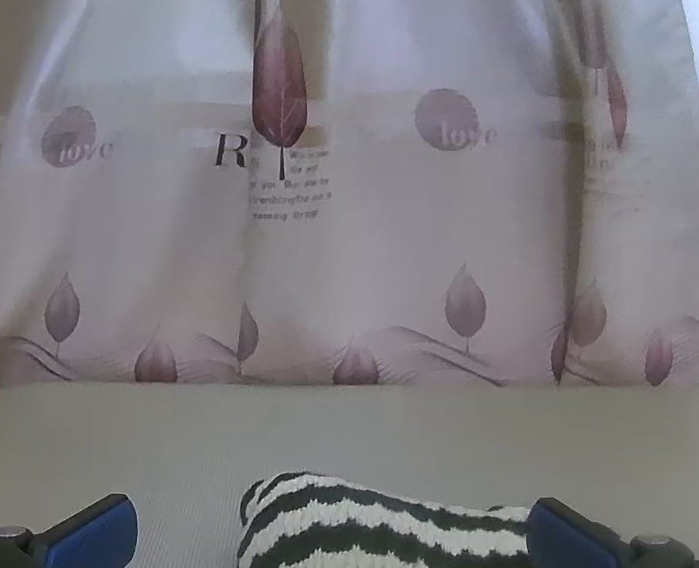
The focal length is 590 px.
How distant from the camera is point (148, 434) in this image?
1.870 ft

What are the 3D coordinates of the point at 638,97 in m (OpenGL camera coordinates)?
(0.375, 0.254, -0.688)

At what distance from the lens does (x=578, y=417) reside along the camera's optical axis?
637 mm

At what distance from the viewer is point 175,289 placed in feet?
2.388

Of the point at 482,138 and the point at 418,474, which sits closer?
the point at 418,474

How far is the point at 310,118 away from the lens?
0.653 meters

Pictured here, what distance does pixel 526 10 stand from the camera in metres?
0.673

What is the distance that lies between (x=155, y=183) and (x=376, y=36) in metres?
0.321

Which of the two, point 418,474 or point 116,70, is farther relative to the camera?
point 116,70

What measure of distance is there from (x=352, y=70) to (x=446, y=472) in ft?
1.496

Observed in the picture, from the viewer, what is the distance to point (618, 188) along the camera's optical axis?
68.1 centimetres

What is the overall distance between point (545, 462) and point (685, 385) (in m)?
0.396

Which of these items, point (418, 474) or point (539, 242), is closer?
point (418, 474)

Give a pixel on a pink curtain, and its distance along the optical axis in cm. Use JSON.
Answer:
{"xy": [277, 148], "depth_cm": 63.6}

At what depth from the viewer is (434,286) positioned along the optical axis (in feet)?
2.419

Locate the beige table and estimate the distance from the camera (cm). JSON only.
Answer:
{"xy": [153, 449], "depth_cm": 53.6}

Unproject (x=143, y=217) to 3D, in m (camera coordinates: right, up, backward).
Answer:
(-0.256, 0.088, -0.713)

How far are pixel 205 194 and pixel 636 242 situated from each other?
0.549 m

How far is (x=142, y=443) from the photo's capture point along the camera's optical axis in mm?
546
